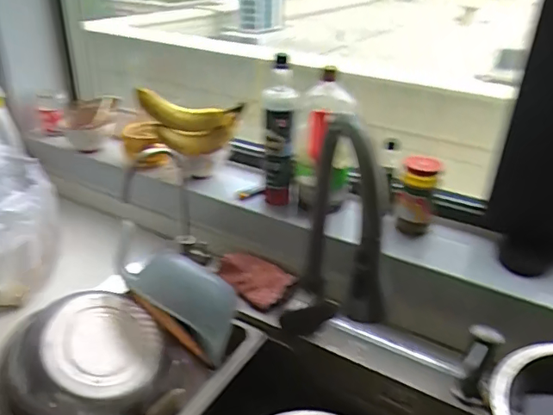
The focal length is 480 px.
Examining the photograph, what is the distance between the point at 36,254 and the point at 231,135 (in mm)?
418

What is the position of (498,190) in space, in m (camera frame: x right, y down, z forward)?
(0.378, -0.029, 0.826)

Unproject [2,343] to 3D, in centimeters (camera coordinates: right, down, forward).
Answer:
(-40.7, 20.1, 71.9)

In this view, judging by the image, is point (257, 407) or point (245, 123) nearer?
point (257, 407)

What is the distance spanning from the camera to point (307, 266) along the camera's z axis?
2.579 feet

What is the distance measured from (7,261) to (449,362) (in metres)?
0.711

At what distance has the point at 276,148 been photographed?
2.834ft

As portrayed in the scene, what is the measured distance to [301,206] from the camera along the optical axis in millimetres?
926

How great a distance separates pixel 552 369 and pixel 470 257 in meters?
0.261

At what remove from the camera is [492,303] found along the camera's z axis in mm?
716

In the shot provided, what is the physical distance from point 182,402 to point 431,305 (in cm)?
39.5

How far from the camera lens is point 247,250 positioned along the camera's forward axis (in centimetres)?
91.3

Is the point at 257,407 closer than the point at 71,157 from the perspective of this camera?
Yes

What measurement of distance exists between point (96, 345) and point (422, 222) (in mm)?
557

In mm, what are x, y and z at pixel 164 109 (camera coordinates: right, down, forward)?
(-202, -176, 872)

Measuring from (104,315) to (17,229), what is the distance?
0.693 ft

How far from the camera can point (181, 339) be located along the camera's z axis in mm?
746

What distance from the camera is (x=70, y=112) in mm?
1103

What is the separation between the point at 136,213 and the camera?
3.430 feet

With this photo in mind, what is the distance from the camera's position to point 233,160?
102.3 centimetres

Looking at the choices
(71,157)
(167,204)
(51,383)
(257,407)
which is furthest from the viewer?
(71,157)

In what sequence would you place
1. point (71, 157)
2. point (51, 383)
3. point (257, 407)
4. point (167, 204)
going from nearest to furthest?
point (51, 383) < point (257, 407) < point (167, 204) < point (71, 157)
